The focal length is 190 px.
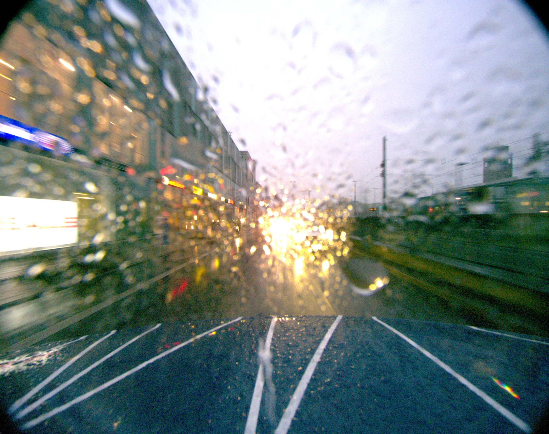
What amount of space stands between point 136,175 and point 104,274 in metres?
9.04

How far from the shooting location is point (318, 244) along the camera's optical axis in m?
9.84

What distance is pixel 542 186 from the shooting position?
28.4ft

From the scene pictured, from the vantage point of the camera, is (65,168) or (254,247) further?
(254,247)

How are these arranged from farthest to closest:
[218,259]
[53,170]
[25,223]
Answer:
[25,223], [218,259], [53,170]

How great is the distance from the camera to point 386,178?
20.1 meters

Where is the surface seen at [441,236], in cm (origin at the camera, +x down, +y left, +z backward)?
(101, -973, -1131)

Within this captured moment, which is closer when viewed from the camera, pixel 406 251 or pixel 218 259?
pixel 406 251

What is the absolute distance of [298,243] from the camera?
10.0 m

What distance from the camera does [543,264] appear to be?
667 cm

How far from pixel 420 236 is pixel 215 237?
49.3ft

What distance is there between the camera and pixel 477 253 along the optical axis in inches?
352

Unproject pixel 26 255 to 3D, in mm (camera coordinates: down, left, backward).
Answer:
(1400, 9623, -7435)

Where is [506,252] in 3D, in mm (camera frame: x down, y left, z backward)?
(1366, -9327, -7794)

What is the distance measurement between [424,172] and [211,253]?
16.3 m

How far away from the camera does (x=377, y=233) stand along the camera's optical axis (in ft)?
23.1

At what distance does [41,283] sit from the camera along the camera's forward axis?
16.3 feet

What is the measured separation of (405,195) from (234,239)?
19478 millimetres

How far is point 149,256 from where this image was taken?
348 inches

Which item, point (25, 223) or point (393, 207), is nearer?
point (25, 223)

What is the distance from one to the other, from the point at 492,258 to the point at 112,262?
1461 centimetres

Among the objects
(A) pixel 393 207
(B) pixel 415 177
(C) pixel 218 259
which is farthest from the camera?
(A) pixel 393 207

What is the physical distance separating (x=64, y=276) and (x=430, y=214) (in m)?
20.7
